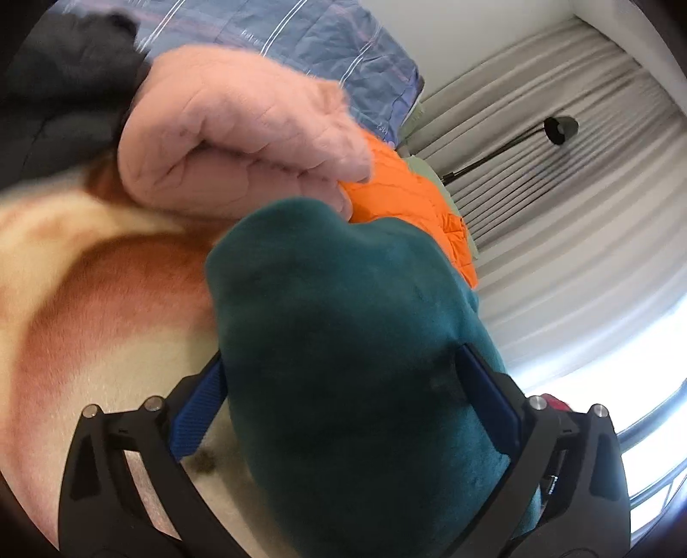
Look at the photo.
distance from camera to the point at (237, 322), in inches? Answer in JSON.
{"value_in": 4.2}
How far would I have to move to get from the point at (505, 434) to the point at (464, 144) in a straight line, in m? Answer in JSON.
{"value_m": 1.375}
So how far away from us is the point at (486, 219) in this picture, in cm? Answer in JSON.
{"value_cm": 103.4}
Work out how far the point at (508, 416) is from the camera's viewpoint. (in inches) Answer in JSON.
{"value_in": 2.6}
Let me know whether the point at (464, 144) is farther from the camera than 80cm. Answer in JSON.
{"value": true}
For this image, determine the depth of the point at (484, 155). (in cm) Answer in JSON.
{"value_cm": 104.5}
